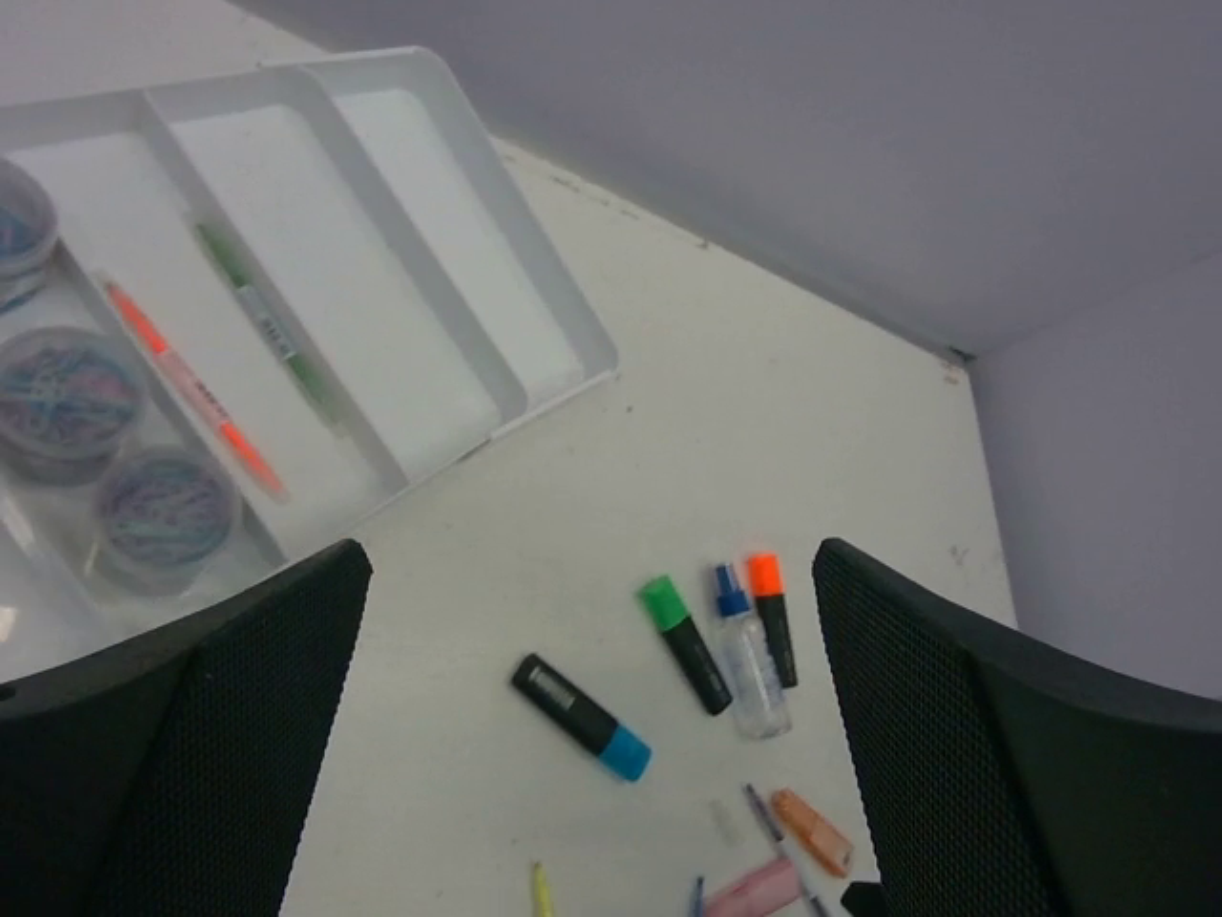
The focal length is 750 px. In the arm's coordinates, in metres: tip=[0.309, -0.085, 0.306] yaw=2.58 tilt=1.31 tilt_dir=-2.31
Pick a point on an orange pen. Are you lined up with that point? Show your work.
Orange pen: pixel (191, 392)
Where the gripper would land if lowered straight down: (271, 713)
Offset right in the image ~ -0.071 m
Offset up in the image ~ 0.160 m
Image right, in the arm's axes = (cos(yaw), sin(yaw)) = (cos(2.58), sin(2.58)) = (-0.846, 0.533)
Image up, in the arm's axes = (-sin(yaw), cos(yaw)) = (-0.533, -0.846)
Move = offset right * image right + offset up * image up = -0.071 * (-0.846, 0.533) + 0.160 * (-0.533, -0.846) = (-0.025, -0.173) m
New position = tip + move = (0.309, -0.085) + (-0.025, -0.173) = (0.284, -0.258) m
Length of the move = sqrt((-0.025)**2 + (-0.173)**2) = 0.175 m
Lined up (within 0.02 m)? 0.175 >= 0.02, so no
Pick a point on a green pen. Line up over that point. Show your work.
Green pen: pixel (249, 310)
Where the gripper would land if lowered straight down: (271, 713)
Offset right in the image ~ -0.054 m
Offset up in the image ~ 0.219 m
Image right, in the arm's axes = (cos(yaw), sin(yaw)) = (cos(2.58), sin(2.58)) = (-0.846, 0.533)
Image up, in the arm's axes = (-sin(yaw), cos(yaw)) = (-0.533, -0.846)
Move = offset right * image right + offset up * image up = -0.054 * (-0.846, 0.533) + 0.219 * (-0.533, -0.846) = (-0.071, -0.214) m
New position = tip + move = (0.309, -0.085) + (-0.071, -0.214) = (0.238, -0.299) m
Length of the move = sqrt((-0.071)**2 + (-0.214)**2) = 0.225 m
Already lined up (within 0.02 m)? 0.225 >= 0.02, so no
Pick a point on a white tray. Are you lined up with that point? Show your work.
White tray: pixel (466, 249)
Where the gripper would land if lowered straight down: (271, 713)
Offset right in the image ~ 0.073 m
Offset up in the image ~ 0.322 m
Image right, in the arm's axes = (cos(yaw), sin(yaw)) = (cos(2.58), sin(2.58)) = (-0.846, 0.533)
Image up, in the arm's axes = (-sin(yaw), cos(yaw)) = (-0.533, -0.846)
Move = offset right * image right + offset up * image up = 0.073 * (-0.846, 0.533) + 0.322 * (-0.533, -0.846) = (-0.233, -0.234) m
New position = tip + move = (0.309, -0.085) + (-0.233, -0.234) = (0.076, -0.319) m
Length of the move = sqrt((-0.233)**2 + (-0.234)**2) = 0.330 m
Lined up (within 0.02 m)? 0.330 >= 0.02, so no
